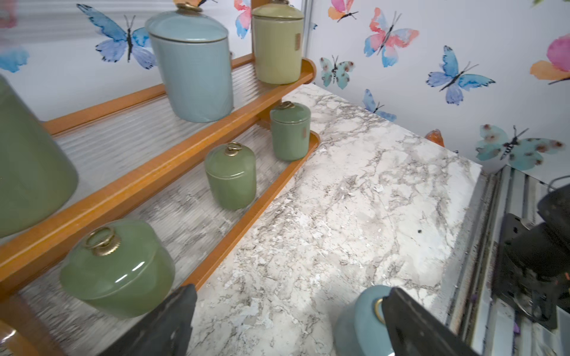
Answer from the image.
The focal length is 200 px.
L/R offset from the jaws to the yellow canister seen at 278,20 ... 13 millimetres left
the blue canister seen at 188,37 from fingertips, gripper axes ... 93 millimetres left, then 116 millimetres up, then 163 millimetres forward
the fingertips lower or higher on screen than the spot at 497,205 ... Lower
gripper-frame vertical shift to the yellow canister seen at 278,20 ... 148 millimetres up
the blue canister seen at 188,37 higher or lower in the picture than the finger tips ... Higher
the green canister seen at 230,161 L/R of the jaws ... Left
